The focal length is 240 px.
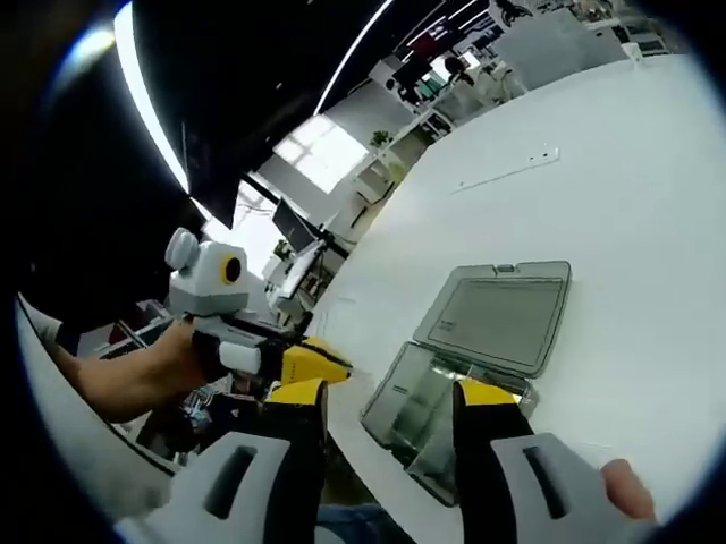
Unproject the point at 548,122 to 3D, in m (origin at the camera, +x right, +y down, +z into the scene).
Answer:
(0.401, -0.368, 0.381)

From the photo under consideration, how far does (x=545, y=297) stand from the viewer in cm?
19.7

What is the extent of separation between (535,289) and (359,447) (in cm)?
30.1

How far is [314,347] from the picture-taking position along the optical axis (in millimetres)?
187

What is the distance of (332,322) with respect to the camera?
626mm

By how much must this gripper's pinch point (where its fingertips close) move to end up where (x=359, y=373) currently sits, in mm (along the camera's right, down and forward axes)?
(-50, 114, 263)

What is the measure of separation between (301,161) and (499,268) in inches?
201.50

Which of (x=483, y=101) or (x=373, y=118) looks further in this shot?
(x=373, y=118)

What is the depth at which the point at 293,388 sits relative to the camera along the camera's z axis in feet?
0.296

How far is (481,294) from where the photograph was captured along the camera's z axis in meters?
0.272

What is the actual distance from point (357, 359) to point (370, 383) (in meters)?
0.077

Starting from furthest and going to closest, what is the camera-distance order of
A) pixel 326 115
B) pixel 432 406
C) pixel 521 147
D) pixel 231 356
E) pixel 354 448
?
pixel 326 115 → pixel 521 147 → pixel 354 448 → pixel 432 406 → pixel 231 356

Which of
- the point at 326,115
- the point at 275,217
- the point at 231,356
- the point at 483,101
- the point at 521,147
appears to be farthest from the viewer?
the point at 326,115

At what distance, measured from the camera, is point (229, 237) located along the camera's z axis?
3725 millimetres

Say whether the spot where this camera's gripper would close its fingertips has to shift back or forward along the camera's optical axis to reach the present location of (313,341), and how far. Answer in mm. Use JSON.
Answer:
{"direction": "forward", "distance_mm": 70}

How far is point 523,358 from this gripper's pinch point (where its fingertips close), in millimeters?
122

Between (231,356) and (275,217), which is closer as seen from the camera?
(231,356)

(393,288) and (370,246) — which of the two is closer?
(393,288)

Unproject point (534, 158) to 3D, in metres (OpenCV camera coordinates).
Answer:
(0.303, -0.233, 0.360)

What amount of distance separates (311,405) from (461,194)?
21.35 inches

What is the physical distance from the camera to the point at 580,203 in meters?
0.227

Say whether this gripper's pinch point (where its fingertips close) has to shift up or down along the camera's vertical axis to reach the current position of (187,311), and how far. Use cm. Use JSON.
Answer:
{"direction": "up", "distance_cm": 2.5}

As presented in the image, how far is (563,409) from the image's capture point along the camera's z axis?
0.427 feet

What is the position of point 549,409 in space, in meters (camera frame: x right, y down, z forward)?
(0.141, 0.113, 0.141)

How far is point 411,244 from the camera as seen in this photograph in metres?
0.557

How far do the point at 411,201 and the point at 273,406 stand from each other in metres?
0.768

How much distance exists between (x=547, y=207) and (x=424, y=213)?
366 millimetres
